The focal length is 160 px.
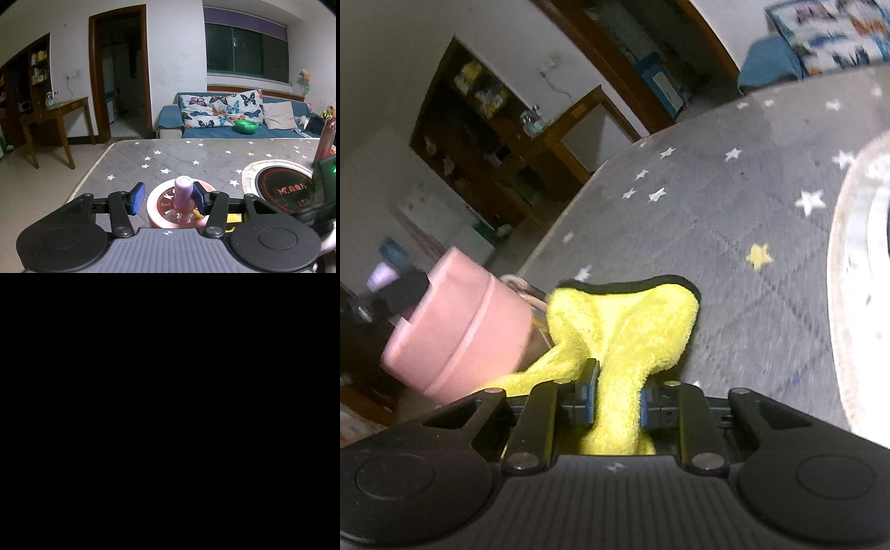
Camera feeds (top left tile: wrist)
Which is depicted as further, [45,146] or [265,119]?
[45,146]

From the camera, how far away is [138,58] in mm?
3431

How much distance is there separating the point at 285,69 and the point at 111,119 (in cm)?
400.7

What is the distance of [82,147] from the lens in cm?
216.3

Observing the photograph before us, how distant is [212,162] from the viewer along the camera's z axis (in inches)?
17.98

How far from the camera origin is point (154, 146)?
575 mm

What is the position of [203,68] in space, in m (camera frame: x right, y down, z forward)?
(0.451, -1.082, 1.824)

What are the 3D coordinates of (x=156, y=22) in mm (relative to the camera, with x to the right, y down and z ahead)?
(-162, -1660, 1518)

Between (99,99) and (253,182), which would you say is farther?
(99,99)

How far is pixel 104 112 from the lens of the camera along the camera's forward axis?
2.24 m

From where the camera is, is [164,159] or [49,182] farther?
[49,182]

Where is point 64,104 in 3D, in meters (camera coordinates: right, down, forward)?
(-1.288, -0.578, 1.559)

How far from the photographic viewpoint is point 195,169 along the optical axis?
1.403 feet

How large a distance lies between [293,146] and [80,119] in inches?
98.04

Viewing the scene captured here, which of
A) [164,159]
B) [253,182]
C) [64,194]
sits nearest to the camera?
[253,182]

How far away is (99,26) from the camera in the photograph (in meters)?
1.60

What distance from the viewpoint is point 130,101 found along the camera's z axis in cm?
421.5

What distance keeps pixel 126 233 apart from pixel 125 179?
0.35m

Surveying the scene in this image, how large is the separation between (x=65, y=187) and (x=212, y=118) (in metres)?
1.79

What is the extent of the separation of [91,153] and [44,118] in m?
0.83

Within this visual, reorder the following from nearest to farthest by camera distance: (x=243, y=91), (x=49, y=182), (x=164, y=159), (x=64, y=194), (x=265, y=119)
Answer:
1. (x=164, y=159)
2. (x=64, y=194)
3. (x=49, y=182)
4. (x=265, y=119)
5. (x=243, y=91)

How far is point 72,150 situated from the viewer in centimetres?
209.3

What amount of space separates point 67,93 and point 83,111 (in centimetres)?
43.1
